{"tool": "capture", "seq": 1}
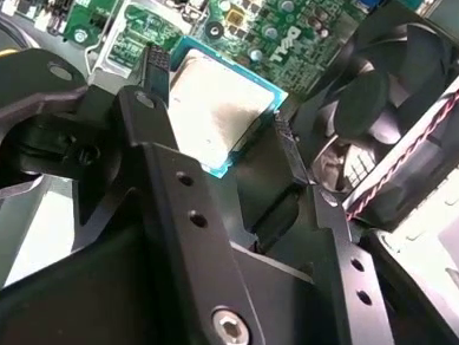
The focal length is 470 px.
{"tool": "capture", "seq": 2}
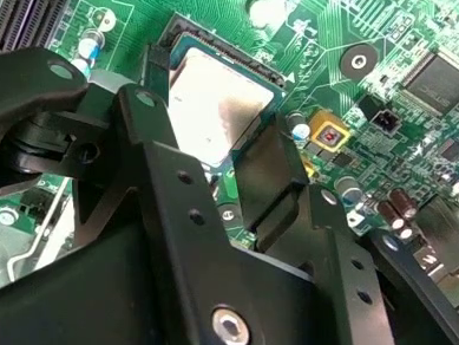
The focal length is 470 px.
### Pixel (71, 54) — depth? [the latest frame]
14.4 centimeters

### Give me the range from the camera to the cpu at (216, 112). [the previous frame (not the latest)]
15.4 centimeters

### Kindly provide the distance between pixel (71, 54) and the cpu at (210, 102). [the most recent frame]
4.6 centimeters

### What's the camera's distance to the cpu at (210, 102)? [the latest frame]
15.1 centimeters

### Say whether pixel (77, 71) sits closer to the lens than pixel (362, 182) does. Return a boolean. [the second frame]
true

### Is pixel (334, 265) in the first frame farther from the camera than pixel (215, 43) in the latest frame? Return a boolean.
false

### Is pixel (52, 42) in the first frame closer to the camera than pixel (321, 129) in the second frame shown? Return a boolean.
false

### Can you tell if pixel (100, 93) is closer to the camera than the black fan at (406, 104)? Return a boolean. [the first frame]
true

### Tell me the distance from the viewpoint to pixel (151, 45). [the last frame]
14.0 centimeters

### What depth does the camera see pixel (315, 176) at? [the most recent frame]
18.3 centimeters

